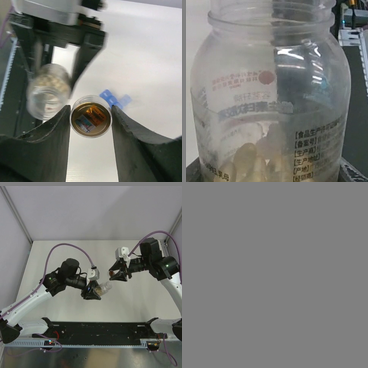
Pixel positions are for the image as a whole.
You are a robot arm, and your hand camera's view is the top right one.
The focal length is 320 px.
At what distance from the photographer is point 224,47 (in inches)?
3.58

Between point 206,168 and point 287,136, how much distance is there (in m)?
0.033

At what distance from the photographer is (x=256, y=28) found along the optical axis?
0.088 m

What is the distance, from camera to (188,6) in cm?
49.6

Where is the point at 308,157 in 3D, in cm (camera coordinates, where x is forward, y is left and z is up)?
(9.6, -1.0, -2.0)

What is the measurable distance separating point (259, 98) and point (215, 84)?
1.4cm

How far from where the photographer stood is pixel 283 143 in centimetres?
9.2

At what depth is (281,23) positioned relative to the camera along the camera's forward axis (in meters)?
0.088

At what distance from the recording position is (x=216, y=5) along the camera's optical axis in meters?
0.091

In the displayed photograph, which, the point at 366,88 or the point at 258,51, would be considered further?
the point at 366,88

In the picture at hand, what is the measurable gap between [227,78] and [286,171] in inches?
1.33

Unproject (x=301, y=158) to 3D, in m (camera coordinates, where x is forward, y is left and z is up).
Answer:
(0.095, -0.008, -0.021)

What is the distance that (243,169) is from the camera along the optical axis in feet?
0.313

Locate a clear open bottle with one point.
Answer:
[269,111]

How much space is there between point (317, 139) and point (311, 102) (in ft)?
0.041

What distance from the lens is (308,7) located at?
89 millimetres

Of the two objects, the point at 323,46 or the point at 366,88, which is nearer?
the point at 323,46

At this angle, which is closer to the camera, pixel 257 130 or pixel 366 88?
pixel 257 130
